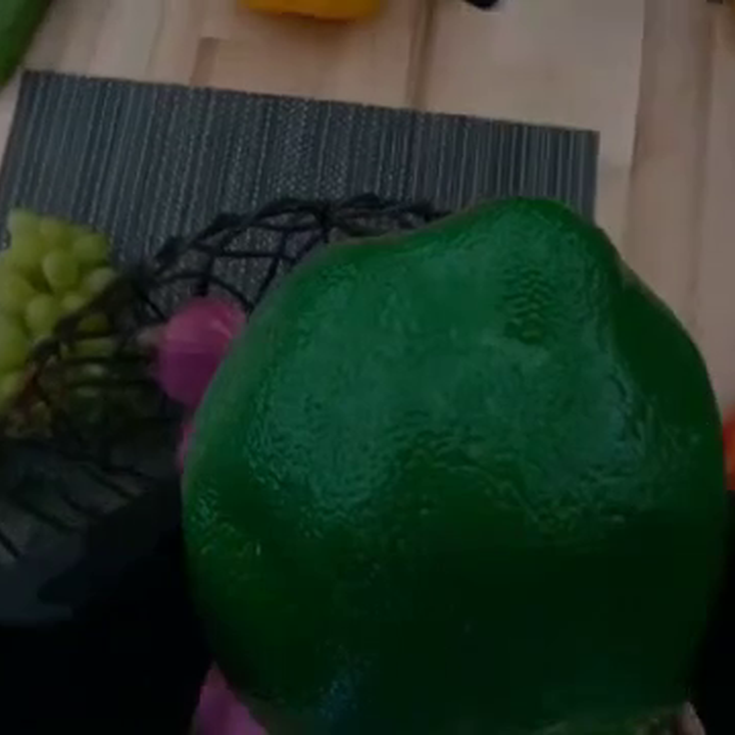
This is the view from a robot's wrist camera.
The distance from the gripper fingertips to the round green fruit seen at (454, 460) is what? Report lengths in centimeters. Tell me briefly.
It measures 4.7 cm.

